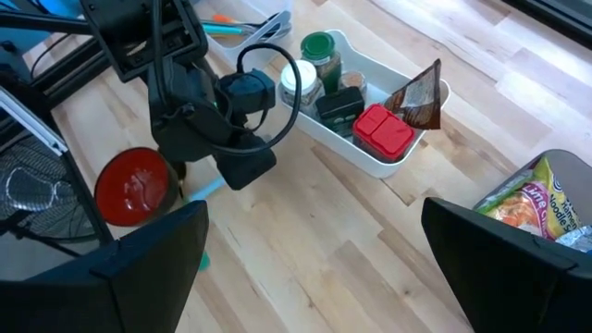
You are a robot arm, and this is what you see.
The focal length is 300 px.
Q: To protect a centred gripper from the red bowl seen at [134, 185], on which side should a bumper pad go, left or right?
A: Left
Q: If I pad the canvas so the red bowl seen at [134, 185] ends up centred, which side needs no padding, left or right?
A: Right
